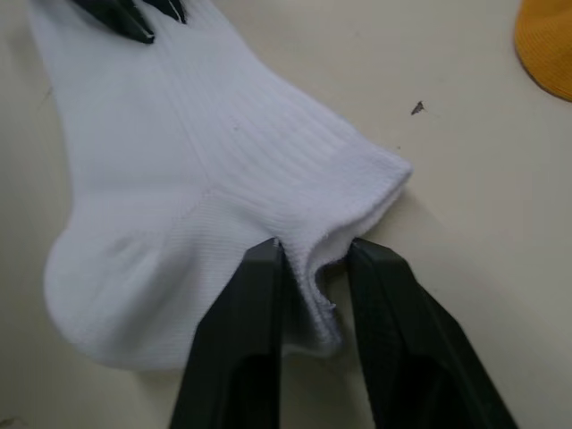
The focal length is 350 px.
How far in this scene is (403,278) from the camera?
0.07 meters

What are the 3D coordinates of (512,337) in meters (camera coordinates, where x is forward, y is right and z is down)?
(0.088, 0.057, 0.031)

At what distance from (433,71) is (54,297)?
0.460ft

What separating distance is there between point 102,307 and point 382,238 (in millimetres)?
74

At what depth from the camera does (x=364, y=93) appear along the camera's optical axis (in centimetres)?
12.3

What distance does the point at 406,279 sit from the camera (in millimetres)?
71

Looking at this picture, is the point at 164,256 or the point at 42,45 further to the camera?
the point at 42,45

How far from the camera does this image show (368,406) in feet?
0.26

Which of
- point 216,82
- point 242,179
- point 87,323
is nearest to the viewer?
point 87,323

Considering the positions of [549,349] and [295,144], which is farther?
[295,144]

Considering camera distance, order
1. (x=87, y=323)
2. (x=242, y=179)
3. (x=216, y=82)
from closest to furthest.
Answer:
(x=87, y=323) < (x=242, y=179) < (x=216, y=82)

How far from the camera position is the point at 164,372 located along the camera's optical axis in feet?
0.28

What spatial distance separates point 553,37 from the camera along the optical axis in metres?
0.12

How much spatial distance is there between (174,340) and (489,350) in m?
0.08

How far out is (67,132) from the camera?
133mm

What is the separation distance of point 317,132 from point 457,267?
57 mm

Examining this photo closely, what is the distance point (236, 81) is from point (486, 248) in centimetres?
10.1

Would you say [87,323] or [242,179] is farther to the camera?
[242,179]

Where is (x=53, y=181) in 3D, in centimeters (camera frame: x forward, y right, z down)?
(12.1, -8.1, -1.1)

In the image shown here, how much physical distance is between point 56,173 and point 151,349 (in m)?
0.08

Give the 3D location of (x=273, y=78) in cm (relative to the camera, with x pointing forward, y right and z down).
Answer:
(12.8, -0.5, -5.0)

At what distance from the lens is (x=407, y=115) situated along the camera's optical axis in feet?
0.39

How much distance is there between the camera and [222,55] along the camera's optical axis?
5.51 inches
